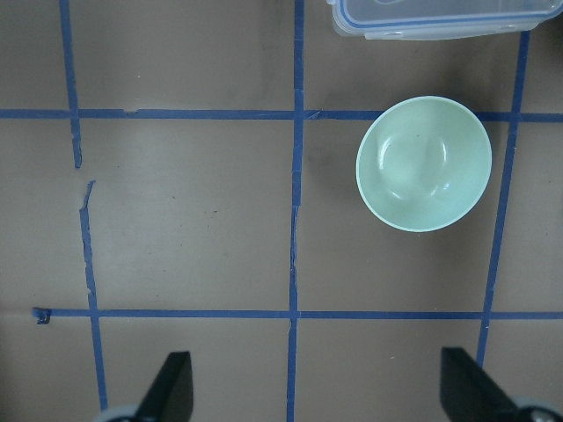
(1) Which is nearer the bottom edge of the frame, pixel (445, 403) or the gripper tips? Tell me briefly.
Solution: Pixel (445, 403) is nearer the bottom of the frame than the gripper tips.
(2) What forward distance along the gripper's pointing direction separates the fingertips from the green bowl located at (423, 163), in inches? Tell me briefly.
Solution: Estimated 12.1 inches.
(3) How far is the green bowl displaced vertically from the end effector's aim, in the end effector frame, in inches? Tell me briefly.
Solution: About 3.3 inches up.
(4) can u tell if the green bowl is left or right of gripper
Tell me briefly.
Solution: Right, I think.
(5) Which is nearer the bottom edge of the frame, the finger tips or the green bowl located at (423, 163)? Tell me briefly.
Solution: The finger tips are nearer the bottom of the frame than the green bowl located at (423, 163).
